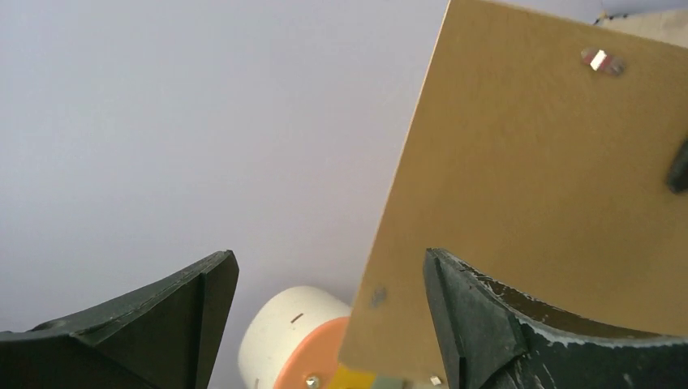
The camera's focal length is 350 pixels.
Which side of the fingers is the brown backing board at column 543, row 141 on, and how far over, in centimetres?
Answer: 11.5 centimetres right.
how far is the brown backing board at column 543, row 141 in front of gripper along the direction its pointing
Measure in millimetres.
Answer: 70 millimetres.
